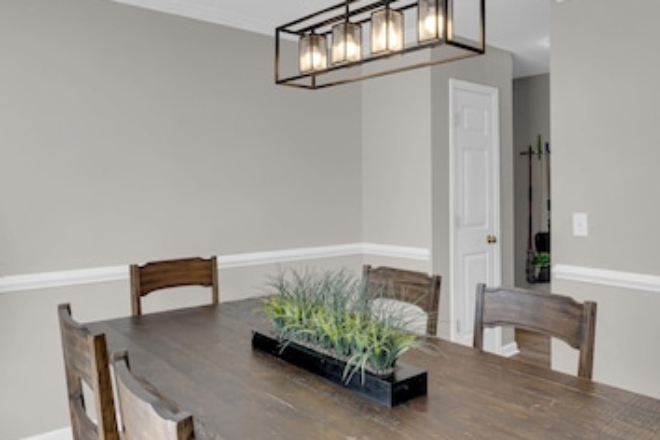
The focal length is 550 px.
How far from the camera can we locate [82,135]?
306cm

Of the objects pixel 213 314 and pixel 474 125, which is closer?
pixel 213 314

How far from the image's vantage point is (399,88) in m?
4.06

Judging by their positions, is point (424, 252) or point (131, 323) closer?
point (131, 323)

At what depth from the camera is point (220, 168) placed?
3581mm

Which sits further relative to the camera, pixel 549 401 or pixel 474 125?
pixel 474 125

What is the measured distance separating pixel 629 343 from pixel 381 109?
2334 mm

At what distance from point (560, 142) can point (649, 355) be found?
3.89ft

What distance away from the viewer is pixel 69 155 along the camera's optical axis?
303 centimetres

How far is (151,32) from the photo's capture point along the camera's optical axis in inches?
128

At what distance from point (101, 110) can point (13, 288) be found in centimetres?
102

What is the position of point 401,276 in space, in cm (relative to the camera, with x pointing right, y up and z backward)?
(31, -23, -234)

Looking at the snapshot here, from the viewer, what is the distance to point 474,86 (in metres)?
4.19

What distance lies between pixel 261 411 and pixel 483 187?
3.37 metres

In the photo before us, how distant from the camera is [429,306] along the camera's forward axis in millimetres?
2182

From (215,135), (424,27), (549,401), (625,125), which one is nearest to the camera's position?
(549,401)

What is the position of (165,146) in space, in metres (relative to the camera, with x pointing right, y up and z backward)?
(-0.98, 0.45, -3.34)

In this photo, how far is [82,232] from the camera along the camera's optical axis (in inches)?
122

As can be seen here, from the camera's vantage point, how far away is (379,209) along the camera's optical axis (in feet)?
13.9

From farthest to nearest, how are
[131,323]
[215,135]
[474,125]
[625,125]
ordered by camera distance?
1. [474,125]
2. [215,135]
3. [625,125]
4. [131,323]

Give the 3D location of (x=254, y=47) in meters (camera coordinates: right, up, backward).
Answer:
(-0.51, 1.18, -3.69)

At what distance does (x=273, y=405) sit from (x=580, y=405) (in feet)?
2.52

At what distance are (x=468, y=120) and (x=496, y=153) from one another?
1.45ft
